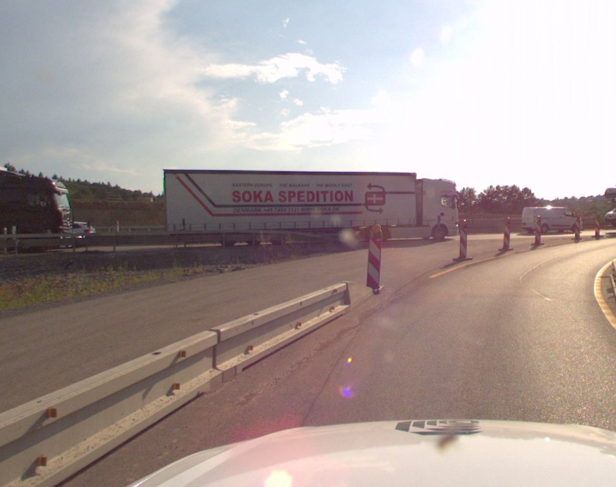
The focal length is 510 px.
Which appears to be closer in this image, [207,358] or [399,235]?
[207,358]

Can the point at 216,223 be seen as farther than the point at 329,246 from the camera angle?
Yes

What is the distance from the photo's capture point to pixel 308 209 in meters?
29.1

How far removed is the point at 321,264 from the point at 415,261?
3512 millimetres

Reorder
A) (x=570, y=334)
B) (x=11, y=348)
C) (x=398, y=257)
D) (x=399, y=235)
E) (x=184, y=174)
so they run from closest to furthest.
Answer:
1. (x=570, y=334)
2. (x=11, y=348)
3. (x=398, y=257)
4. (x=184, y=174)
5. (x=399, y=235)

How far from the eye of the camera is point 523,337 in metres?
6.47

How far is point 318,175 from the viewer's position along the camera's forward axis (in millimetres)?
29104

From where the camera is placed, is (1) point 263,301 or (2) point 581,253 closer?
(1) point 263,301

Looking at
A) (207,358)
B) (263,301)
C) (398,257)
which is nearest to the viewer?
(207,358)

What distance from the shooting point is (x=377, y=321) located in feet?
26.4

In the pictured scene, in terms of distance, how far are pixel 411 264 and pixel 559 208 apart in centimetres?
2422

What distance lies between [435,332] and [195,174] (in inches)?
898

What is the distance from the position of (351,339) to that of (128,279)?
1183 cm

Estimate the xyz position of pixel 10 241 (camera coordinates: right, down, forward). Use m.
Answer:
(-11.81, -0.12, 24.90)

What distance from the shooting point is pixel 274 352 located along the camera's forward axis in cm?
633

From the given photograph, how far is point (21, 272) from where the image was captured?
21657 mm

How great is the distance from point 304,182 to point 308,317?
2194 centimetres

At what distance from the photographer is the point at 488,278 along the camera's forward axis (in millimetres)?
13333

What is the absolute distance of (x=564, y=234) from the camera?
3343cm

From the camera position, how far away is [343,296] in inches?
352

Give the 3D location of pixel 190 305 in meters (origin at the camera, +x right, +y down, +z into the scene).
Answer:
(-1.98, 1.11, 10.13)

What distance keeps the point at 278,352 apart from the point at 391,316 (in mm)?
2641

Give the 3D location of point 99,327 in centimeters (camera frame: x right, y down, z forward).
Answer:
(-281, 117, 827)
